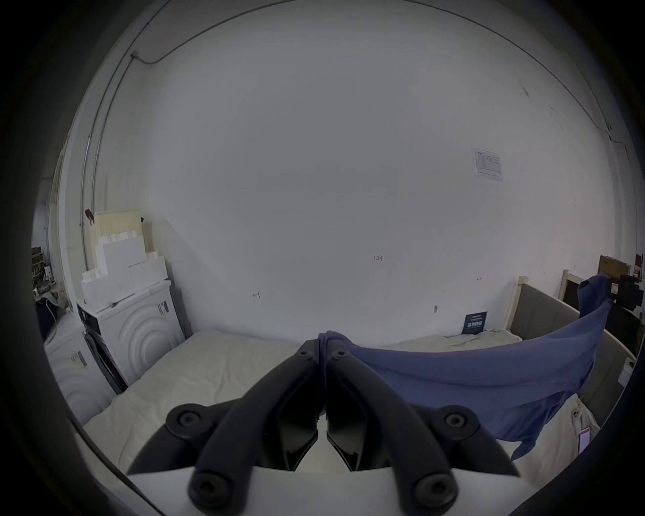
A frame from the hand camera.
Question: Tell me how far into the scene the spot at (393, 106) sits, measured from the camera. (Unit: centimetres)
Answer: 70.3

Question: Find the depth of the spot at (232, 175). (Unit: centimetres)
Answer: 87.0

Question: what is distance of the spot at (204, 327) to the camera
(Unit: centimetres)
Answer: 109.9

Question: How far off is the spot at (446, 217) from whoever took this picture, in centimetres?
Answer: 78.8

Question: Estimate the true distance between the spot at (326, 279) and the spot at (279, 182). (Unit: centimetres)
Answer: 51.9

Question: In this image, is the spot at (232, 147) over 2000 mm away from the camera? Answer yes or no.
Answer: No

